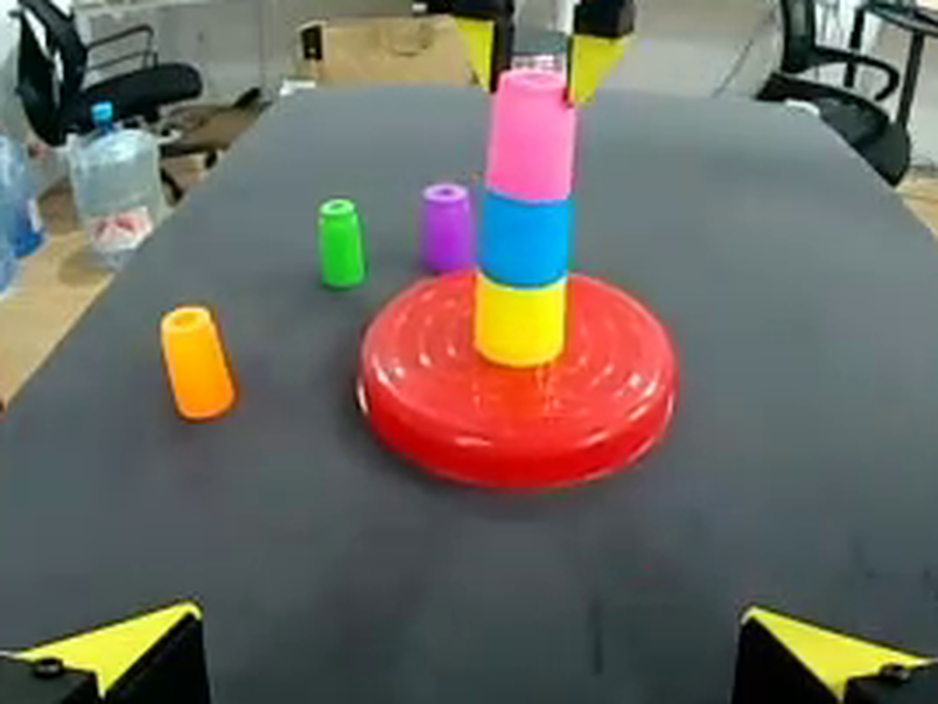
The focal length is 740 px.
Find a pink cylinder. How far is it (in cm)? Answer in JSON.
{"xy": [533, 120], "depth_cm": 31.0}
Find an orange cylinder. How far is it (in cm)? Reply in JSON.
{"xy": [197, 373], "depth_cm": 36.4}
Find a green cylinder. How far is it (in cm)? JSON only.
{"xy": [337, 218], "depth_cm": 47.5}
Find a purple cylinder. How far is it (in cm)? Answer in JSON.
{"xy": [449, 215], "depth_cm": 49.5}
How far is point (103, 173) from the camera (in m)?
1.892
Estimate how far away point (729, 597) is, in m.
0.284
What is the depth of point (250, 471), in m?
0.346
